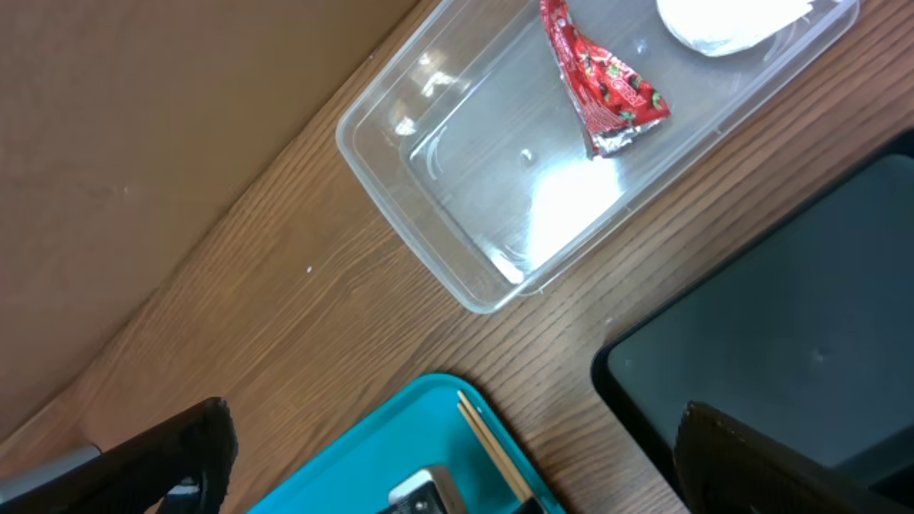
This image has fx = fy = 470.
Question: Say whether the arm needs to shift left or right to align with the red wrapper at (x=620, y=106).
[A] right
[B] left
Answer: A

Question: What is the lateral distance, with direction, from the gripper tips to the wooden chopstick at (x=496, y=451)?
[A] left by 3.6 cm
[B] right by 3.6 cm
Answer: B

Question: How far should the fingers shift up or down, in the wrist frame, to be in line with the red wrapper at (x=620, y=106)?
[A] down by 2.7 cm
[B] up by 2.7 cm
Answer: B

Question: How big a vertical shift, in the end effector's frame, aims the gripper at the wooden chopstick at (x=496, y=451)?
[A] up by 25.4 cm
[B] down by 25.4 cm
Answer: B

